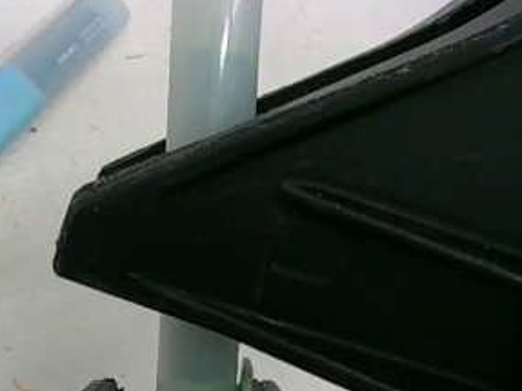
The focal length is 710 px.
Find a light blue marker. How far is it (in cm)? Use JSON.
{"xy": [8, 100], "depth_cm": 28.2}
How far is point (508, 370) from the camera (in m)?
0.104
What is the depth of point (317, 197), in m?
0.101
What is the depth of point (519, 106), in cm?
9.6
